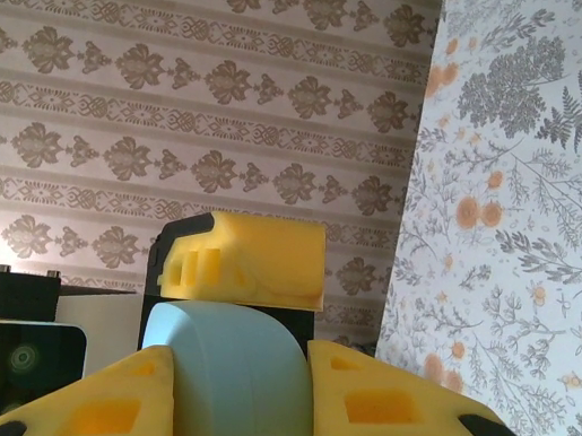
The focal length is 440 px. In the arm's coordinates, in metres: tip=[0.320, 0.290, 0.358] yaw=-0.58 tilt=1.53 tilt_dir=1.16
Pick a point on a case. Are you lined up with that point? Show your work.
Case: pixel (232, 392)
Where the gripper would land if lowered vertically: right of the picture
Gap right in the picture ≈ 0.011 m (measured parallel to the ground, though from here the point appears left of the landing spot)
Gap up in the picture ≈ -0.013 m
Picture right, in the arm's axes = (cos(yaw), sin(yaw)) = (cos(-0.58), sin(-0.58)) = (0.836, -0.548)
Picture up, in the arm's axes = (-sin(yaw), cos(yaw)) = (0.548, 0.836)
Move = gap right × picture right + gap up × picture up = 0.011 × (0.836, -0.548) + (-0.013) × (0.548, 0.836) = (0.002, -0.017) m
Target = tip + move = (0.320, 0.290) + (0.002, -0.017) = (0.322, 0.273) m
Distance to move = √(0.002² + (-0.017)²) = 0.017 m
Lined up (within 0.02 m)? 0.017 < 0.02, so yes
